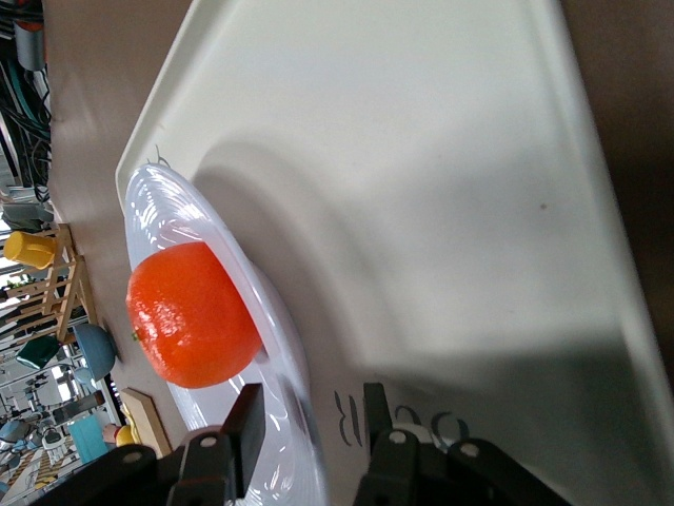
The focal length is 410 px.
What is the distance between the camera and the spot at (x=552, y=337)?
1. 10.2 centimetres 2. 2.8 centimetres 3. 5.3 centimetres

1

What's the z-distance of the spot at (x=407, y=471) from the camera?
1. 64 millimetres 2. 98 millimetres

2

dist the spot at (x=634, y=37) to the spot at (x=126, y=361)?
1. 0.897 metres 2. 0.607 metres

1

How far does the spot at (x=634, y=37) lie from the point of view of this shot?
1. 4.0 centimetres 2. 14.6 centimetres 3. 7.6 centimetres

3

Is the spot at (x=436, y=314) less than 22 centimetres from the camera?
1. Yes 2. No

1

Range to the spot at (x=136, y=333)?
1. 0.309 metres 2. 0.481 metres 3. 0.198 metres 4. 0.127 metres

3

